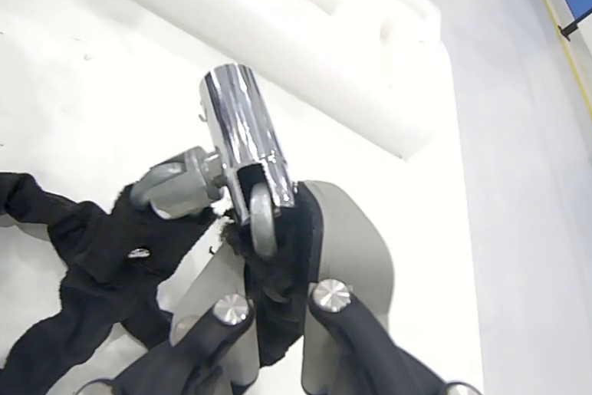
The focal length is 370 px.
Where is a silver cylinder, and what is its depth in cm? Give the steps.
Pixel: (240, 124)
Opposite edges: (217, 150), (274, 130)
Apparent span = √((274 - 217)² + (150 - 130)²) = 60 px
Real span ≈ 1.7 cm
Depth = focal length · real span / apparent span = 370 · 1.7 / 60 = 10.5 cm
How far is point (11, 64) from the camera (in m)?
0.21
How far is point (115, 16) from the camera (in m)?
0.26
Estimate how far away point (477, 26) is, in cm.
219.5
